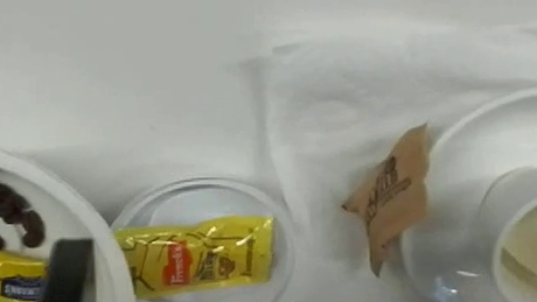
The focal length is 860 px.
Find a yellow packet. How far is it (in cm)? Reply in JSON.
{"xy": [210, 255], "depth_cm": 37.9}
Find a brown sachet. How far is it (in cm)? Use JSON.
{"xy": [386, 199], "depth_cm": 36.7}
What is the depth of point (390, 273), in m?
0.39
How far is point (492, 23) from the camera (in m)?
0.35
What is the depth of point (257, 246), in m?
0.38
